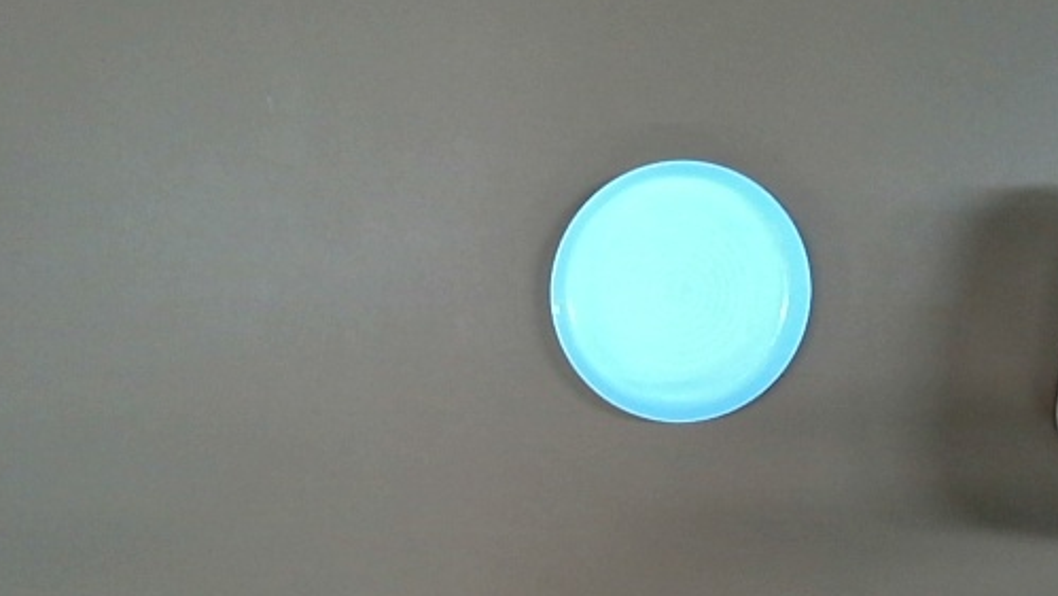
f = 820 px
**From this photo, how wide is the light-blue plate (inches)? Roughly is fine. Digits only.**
7

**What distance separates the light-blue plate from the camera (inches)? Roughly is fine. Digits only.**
24

